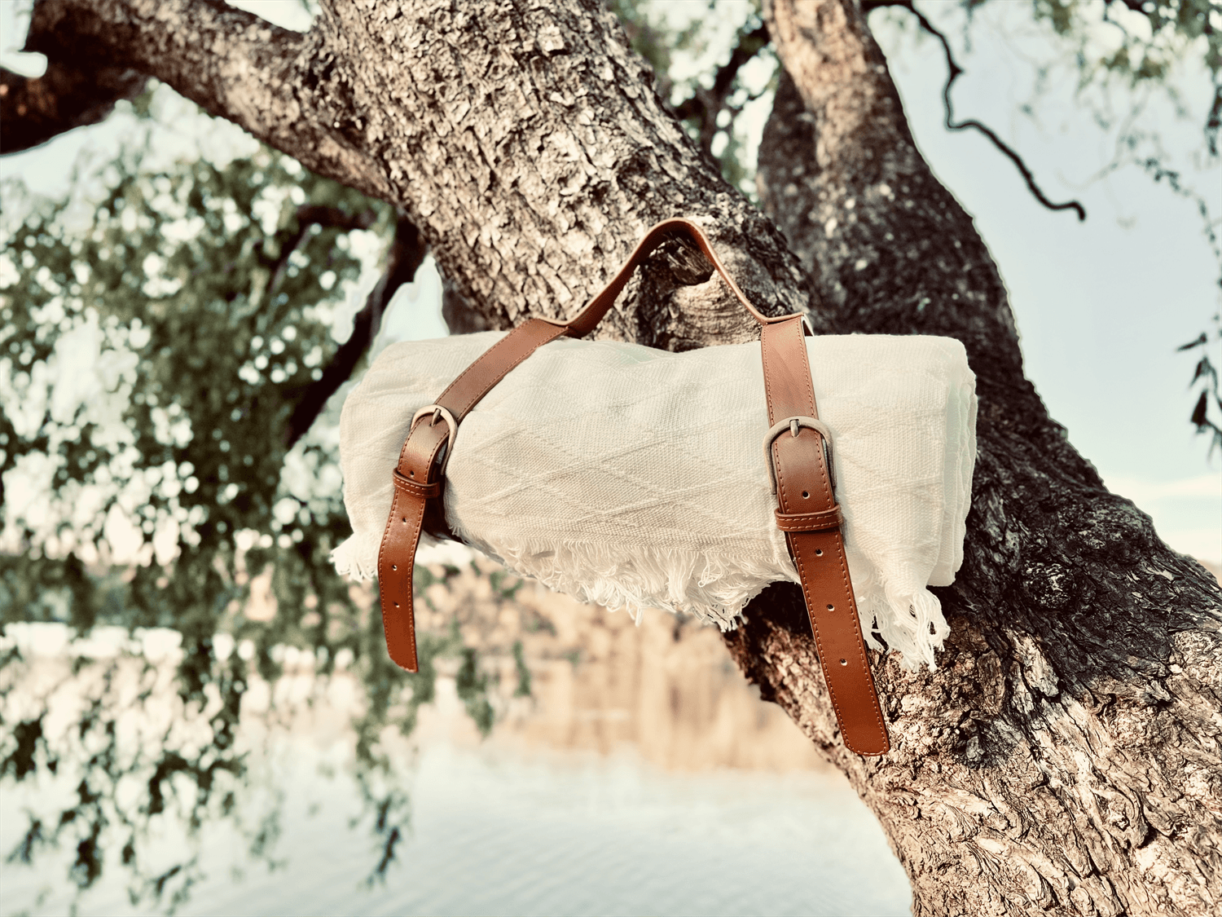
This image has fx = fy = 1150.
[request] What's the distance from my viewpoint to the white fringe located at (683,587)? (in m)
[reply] 0.734 meters.
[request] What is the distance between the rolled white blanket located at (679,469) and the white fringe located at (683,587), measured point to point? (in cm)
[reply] 8.1 centimeters.
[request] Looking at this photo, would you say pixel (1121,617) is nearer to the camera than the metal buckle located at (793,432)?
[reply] No.
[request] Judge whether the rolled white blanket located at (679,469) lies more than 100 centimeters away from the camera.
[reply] No.
